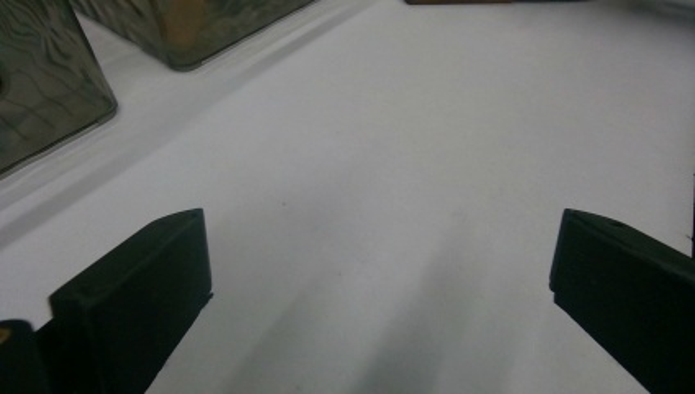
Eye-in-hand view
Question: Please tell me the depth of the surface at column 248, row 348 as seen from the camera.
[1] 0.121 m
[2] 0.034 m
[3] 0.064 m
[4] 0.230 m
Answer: [1] 0.121 m

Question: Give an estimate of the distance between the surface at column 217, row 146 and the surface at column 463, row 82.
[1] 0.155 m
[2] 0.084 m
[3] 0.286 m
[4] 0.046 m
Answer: [1] 0.155 m

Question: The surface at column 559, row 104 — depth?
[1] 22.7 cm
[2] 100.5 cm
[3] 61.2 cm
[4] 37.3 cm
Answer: [1] 22.7 cm

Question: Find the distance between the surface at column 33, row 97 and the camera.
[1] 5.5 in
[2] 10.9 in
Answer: [1] 5.5 in

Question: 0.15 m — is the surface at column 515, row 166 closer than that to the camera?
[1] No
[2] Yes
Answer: [1] No

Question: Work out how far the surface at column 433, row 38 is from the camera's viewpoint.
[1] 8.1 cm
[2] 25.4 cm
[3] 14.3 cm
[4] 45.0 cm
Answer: [2] 25.4 cm

